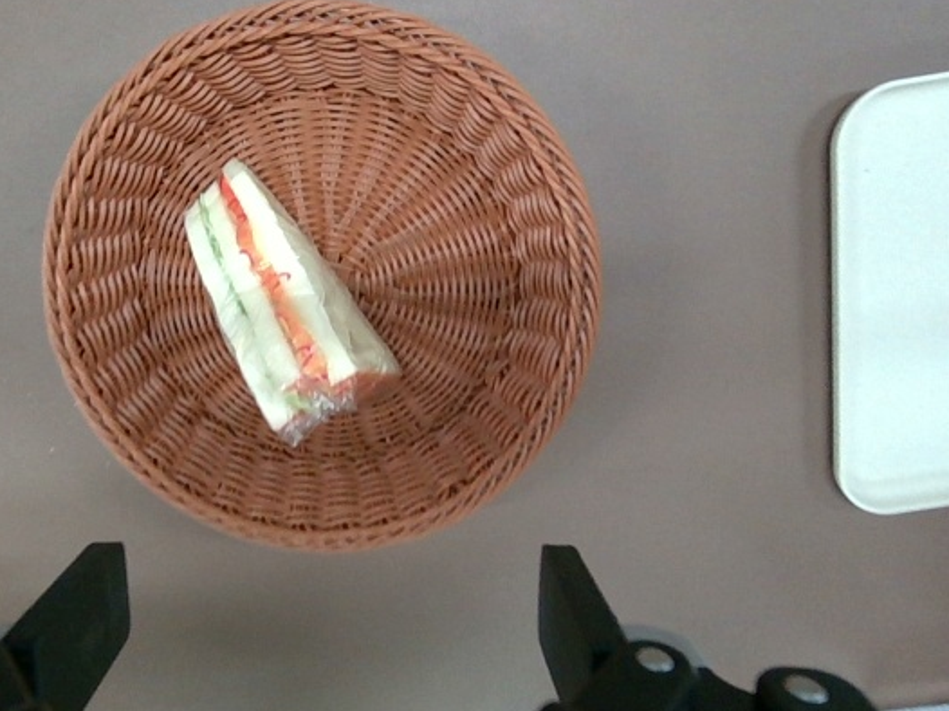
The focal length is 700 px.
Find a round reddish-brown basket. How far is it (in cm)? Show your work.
Pixel: (408, 154)
Edge pixels: (124, 77), (518, 471)
Size in pixels = √((518 - 124)² + (471 - 77)²) = 557 px
True size ≈ 28.8 cm
Depth = focal length × true size / size in pixels = 700 × 28.8 / 557 = 36.2 cm
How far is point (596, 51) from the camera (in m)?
0.389
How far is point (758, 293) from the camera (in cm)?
42.1
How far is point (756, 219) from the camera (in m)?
0.411
